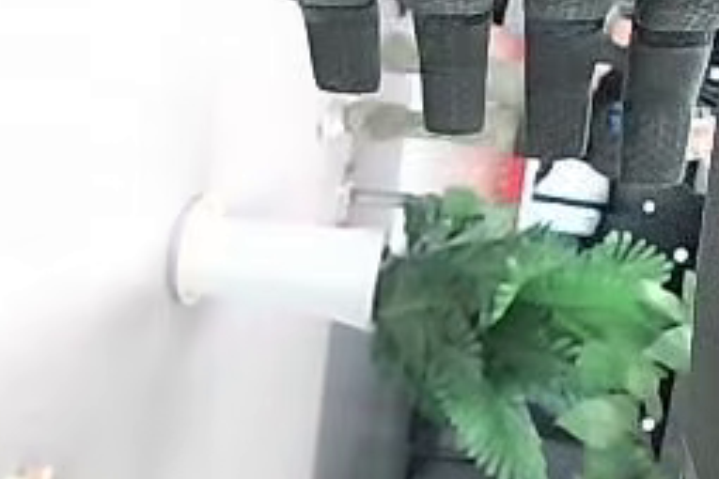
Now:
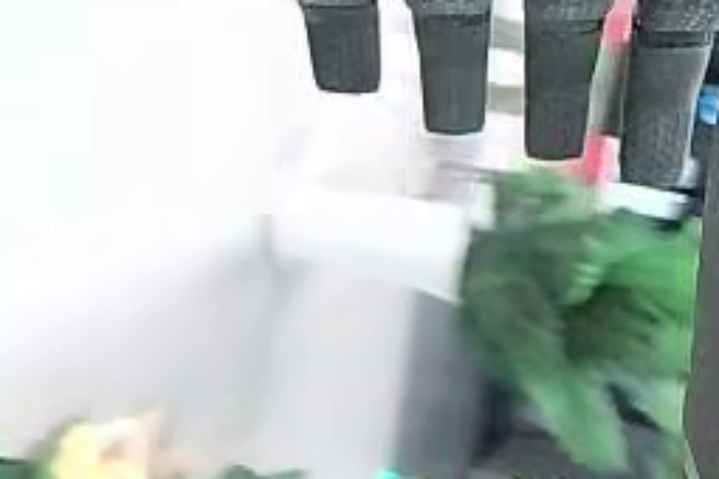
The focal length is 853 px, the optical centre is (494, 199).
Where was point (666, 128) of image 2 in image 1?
moved
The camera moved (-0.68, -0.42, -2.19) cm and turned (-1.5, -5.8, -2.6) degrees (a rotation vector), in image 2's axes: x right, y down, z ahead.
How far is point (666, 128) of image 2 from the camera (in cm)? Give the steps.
Match in image 1: it moved, so can't triangulate
Depth ≈ 16.1 cm
